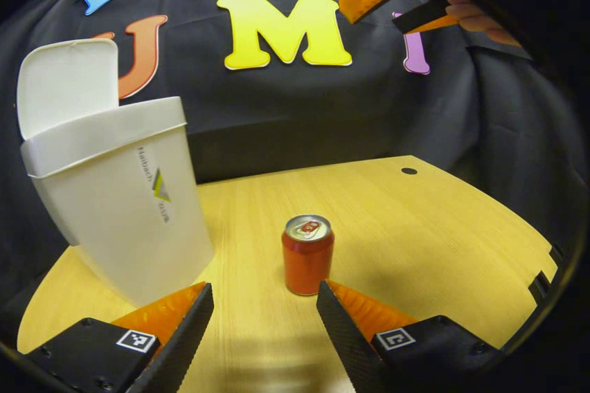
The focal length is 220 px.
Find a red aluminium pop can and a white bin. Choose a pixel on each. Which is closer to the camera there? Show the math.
Red aluminium pop can: pixel (307, 236), depth: about 22.7 cm
White bin: pixel (104, 151), depth: about 16.1 cm
Compare the depths: 16.1 < 22.7
Closer: white bin
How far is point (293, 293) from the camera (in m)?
0.276
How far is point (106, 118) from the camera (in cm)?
15.3
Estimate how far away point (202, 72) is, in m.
0.431
